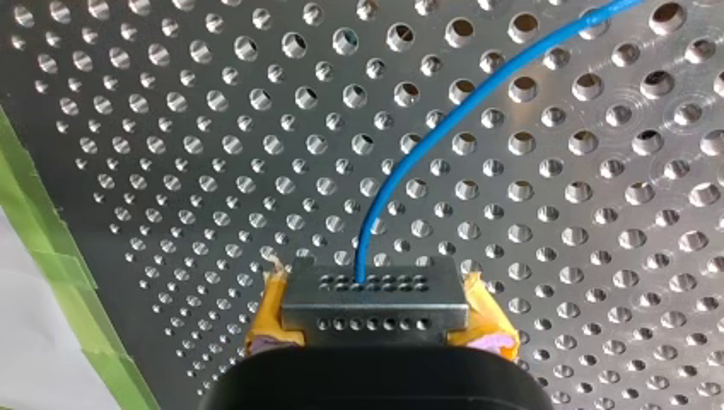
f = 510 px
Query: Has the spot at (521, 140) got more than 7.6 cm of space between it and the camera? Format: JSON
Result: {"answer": true}
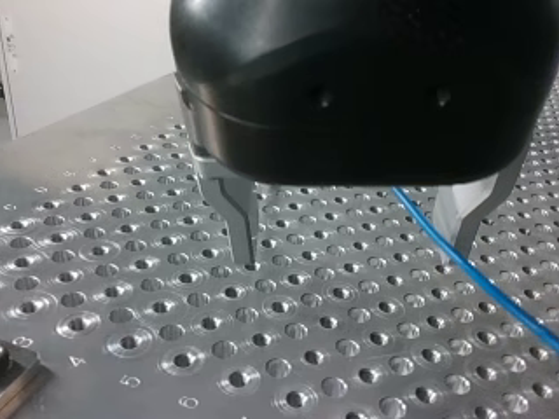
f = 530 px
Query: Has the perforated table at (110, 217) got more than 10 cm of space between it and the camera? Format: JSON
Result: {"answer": true}
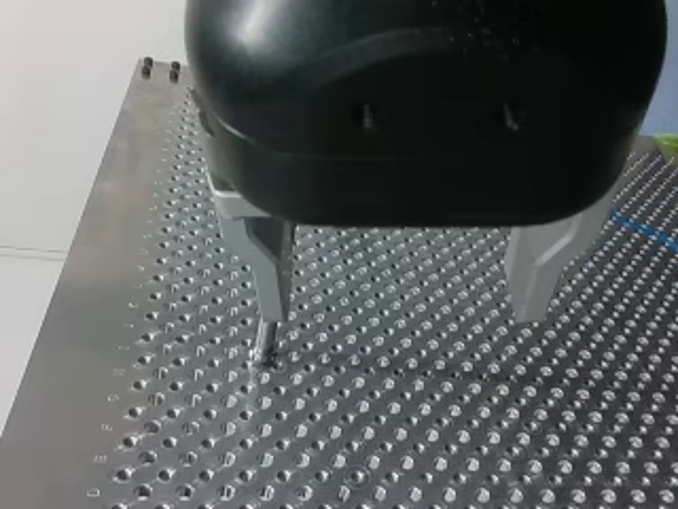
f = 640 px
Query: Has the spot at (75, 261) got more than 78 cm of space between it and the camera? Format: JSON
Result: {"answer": false}
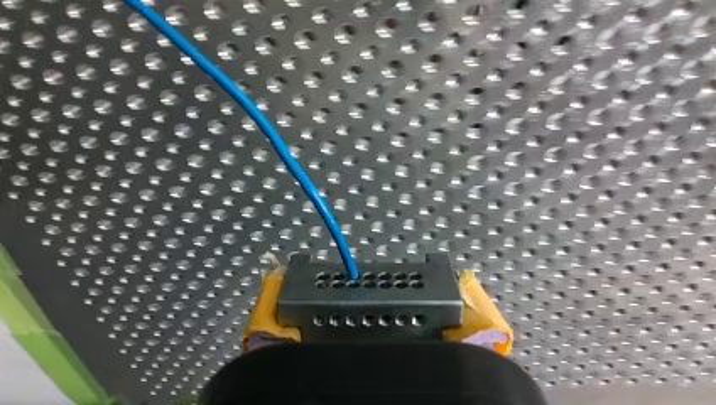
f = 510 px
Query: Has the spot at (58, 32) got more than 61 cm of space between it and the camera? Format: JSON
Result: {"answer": false}
